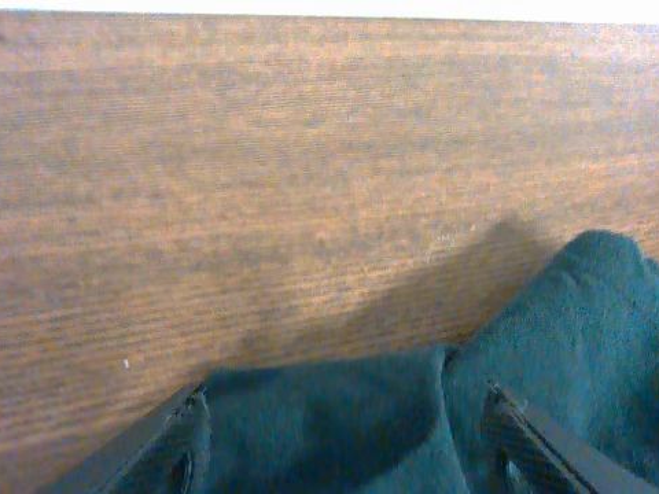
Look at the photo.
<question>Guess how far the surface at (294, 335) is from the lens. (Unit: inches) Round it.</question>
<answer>Roughly 5 in from the viewpoint.</answer>
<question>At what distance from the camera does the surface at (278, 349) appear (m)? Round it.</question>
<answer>The camera is 0.14 m from the surface at (278, 349).</answer>
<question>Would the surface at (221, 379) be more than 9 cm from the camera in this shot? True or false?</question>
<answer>true</answer>
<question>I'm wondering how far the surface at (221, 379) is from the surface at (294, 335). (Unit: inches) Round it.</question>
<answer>1 in or so.</answer>
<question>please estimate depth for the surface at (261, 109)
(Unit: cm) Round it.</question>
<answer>About 17 cm from the camera.</answer>
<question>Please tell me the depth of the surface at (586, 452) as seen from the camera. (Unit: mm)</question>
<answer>I'd say 62 mm.</answer>
